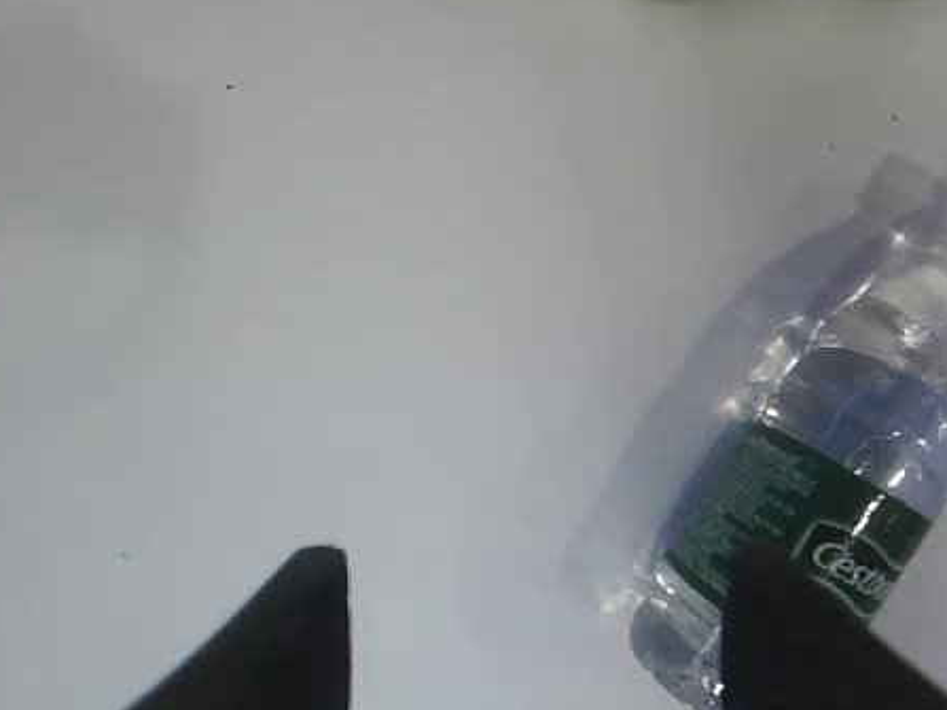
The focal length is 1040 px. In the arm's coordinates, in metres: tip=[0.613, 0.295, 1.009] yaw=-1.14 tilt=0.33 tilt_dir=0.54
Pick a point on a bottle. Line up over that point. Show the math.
Bottle: pixel (865, 412)
Spot straight below the gripper: (549, 411)
Error right in the image ≈ 0.090 m
Error up in the image ≈ 0.007 m
Image right, in the arm's axes = (cos(yaw), sin(yaw)) = (cos(-1.14), sin(-1.14)) = (0.418, -0.909)
Image up, in the arm's axes = (-sin(yaw), cos(yaw)) = (0.909, 0.418)
Move = error right × image right + error up × image up = 0.090 × (0.418, -0.909) + 0.007 × (0.909, 0.418) = (0.044, -0.079) m
Goal = tip + move = (0.613, 0.295) + (0.044, -0.079) = (0.657, 0.216) m
Length of the move = √(0.044² + (-0.079)²) = 0.090 m
Lined up to begin with (within 0.02 m)? 0.090 ≥ 0.02, so no
